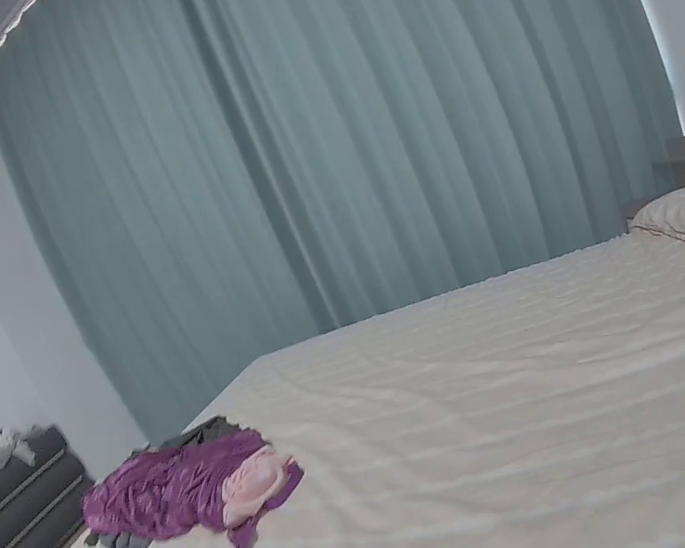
**Question:** Guess how far pixel 182,390 is from the lens. Answer in feet. Roughly is fine. Number only.
**Answer:** 8

**Question:** What's the z-distance of pixel 327,42 from the camera, in feet? Roughly is fine. Number only.
**Answer:** 5

**Question:** Between pixel 196,161 and pixel 407,135, which is further from where the shot was taken?
**Answer:** pixel 196,161

**Question:** What depth does the camera see pixel 256,134 at, in feet? Roughly is fine. Number only.
**Answer:** 6

**Question:** i need the depth for pixel 281,226
Answer in feet. Roughly is fine. Number only.
**Answer:** 6

